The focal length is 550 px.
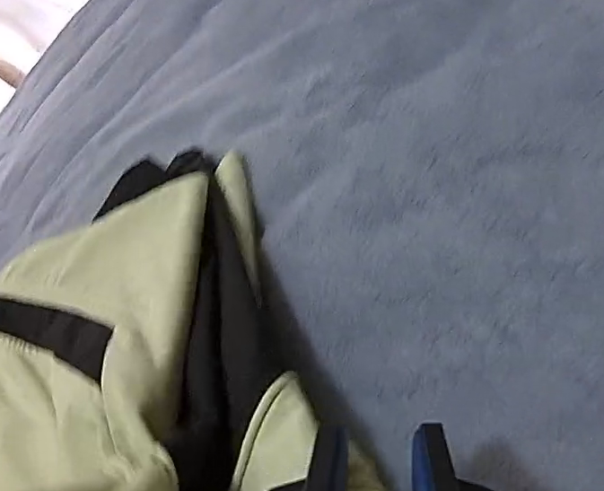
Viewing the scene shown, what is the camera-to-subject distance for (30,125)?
78.4 centimetres

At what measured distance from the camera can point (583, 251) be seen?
0.149 meters

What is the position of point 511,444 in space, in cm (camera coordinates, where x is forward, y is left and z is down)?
(13.3, -5.6, 5.4)

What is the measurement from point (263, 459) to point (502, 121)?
149 mm

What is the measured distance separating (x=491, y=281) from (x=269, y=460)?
8.8 cm

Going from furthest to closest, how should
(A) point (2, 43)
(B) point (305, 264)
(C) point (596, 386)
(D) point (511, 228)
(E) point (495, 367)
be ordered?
1. (A) point (2, 43)
2. (B) point (305, 264)
3. (D) point (511, 228)
4. (E) point (495, 367)
5. (C) point (596, 386)

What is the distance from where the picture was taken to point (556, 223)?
16.1cm

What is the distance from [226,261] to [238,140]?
12.7cm

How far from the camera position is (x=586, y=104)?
176mm

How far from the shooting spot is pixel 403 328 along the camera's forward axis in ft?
0.584

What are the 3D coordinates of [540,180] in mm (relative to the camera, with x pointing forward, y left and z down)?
(173, -80, -23)

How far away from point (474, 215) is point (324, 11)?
0.769ft

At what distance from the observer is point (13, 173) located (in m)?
0.672

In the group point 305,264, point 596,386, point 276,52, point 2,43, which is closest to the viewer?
point 596,386

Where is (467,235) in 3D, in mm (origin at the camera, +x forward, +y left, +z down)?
(183, -57, -4)

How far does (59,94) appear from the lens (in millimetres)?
742

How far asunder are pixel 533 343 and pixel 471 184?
0.070 m

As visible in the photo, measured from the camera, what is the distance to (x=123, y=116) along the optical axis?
50.2 cm

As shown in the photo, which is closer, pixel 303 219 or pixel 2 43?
pixel 303 219

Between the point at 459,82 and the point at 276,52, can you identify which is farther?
the point at 276,52

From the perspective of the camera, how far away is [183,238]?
22.8 centimetres

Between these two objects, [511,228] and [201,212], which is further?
[201,212]

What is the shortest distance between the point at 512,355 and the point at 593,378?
0.086 feet
